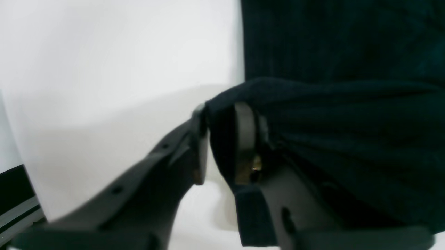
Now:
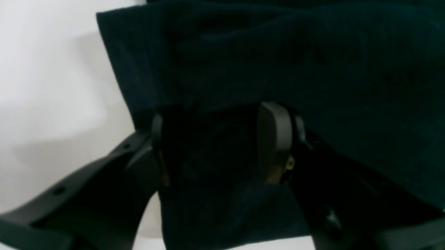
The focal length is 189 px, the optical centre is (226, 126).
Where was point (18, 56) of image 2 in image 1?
[143, 145]
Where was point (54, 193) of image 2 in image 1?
on the gripper
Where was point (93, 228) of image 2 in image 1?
on the gripper
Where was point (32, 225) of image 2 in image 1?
on the gripper
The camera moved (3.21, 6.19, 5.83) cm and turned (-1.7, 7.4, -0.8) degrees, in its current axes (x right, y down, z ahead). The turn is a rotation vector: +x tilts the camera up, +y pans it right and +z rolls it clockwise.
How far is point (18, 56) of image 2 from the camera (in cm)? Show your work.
In image 1: (143, 145)
Lens distortion: too large to triangulate
Estimated depth ≈ 12.8 cm
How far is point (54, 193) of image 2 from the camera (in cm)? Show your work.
In image 1: it moves with the camera, so can't triangulate
Estimated depth ≈ 5.5 cm
